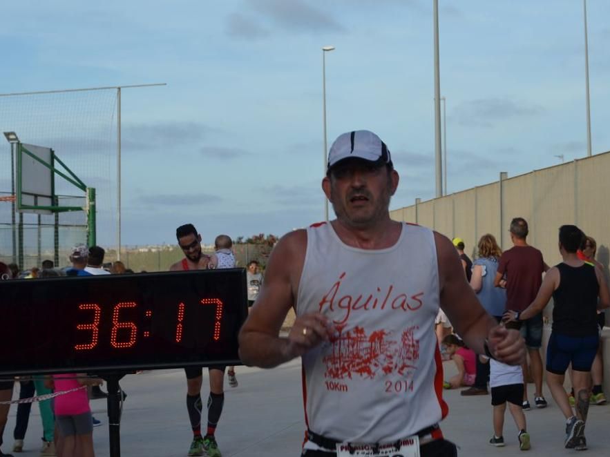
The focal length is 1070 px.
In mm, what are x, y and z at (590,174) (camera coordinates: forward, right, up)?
(14181, 3762, 715)

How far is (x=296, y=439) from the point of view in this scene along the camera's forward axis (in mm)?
10445

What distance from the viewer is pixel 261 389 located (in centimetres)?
1499

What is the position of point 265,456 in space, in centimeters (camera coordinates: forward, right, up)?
(958, -35, -204)

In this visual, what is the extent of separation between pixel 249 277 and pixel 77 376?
13499mm

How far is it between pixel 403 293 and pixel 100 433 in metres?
8.15

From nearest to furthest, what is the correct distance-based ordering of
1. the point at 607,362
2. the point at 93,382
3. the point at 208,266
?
the point at 93,382 → the point at 208,266 → the point at 607,362

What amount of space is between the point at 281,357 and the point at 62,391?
177 inches

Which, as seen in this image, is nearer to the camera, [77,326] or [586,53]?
[77,326]

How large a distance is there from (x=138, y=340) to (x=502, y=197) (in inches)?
524

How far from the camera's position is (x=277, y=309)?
384 cm

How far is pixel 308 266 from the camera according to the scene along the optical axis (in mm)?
3794

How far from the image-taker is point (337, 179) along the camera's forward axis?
389cm

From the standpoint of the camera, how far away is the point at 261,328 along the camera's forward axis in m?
3.82

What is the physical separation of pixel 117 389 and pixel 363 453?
9.70ft

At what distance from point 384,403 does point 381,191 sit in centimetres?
76

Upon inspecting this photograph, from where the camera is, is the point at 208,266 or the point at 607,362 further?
the point at 607,362

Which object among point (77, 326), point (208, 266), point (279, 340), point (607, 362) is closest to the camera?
point (279, 340)

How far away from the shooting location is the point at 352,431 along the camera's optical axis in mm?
3741

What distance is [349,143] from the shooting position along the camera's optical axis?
3.87 m

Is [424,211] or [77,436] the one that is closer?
[77,436]

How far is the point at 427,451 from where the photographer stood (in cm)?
380

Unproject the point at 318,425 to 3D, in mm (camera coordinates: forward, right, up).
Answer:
(3808, 49, -701)
